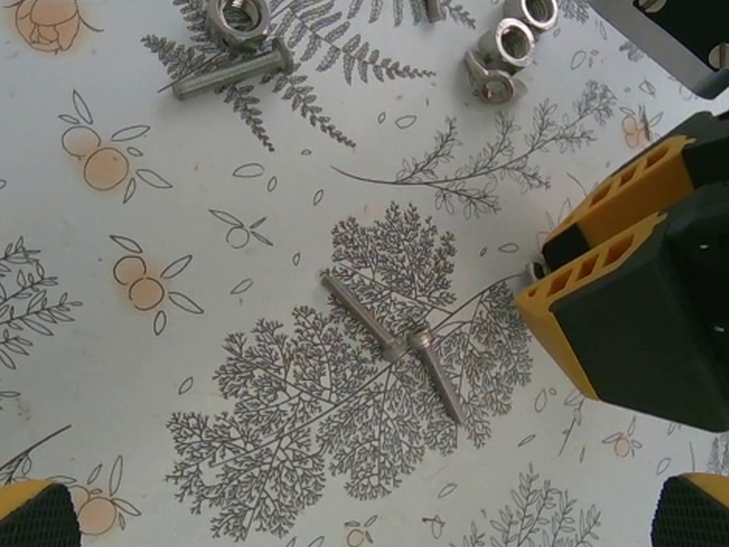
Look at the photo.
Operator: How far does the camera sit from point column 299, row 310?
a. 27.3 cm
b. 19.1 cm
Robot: b.
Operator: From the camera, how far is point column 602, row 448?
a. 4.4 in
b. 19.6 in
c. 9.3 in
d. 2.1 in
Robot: c.
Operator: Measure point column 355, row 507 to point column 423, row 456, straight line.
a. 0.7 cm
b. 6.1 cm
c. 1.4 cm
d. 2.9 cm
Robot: d.
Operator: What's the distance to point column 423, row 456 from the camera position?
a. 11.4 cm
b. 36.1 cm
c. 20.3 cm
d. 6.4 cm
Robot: c.
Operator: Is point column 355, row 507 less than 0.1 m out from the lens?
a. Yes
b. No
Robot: b.
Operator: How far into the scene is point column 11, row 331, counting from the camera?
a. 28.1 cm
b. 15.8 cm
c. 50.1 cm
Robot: b.
